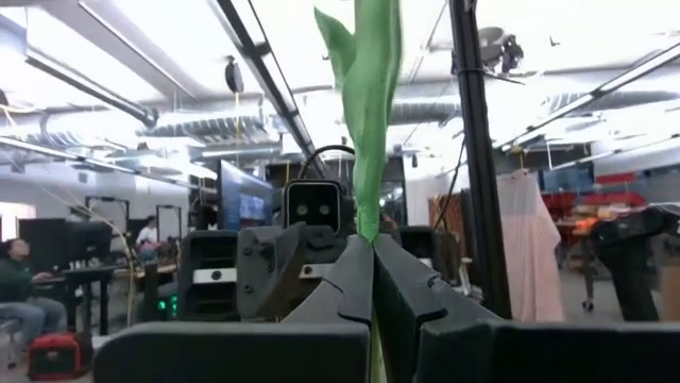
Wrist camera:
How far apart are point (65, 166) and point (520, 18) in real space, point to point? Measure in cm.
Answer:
611
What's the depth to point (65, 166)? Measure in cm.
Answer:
500
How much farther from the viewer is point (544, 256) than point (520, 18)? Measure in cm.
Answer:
51
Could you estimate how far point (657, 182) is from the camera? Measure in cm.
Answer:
458
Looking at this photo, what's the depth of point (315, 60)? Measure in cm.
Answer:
359
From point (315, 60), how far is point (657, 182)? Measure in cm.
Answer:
479
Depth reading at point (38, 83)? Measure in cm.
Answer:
369
